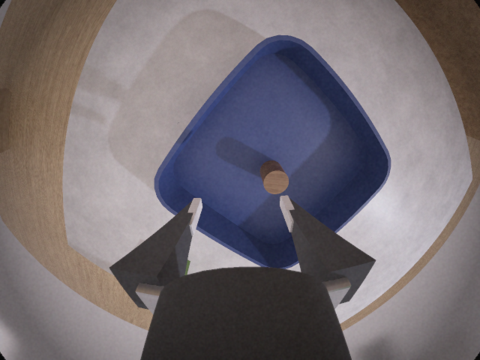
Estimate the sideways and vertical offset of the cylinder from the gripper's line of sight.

Right 0.035 metres, then up 0.002 metres

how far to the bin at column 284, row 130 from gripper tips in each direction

Right 0.052 metres, then up 0.047 metres, then forward 0.080 metres

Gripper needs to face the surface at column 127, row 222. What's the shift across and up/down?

Left 0.187 metres, then down 0.093 metres

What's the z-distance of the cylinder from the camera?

0.189 metres

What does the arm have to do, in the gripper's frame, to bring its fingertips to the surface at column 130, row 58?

Left 0.134 metres, then up 0.147 metres, then forward 0.082 metres

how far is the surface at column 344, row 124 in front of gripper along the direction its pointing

0.080 metres

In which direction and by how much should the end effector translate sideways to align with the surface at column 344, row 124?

Right 0.132 metres

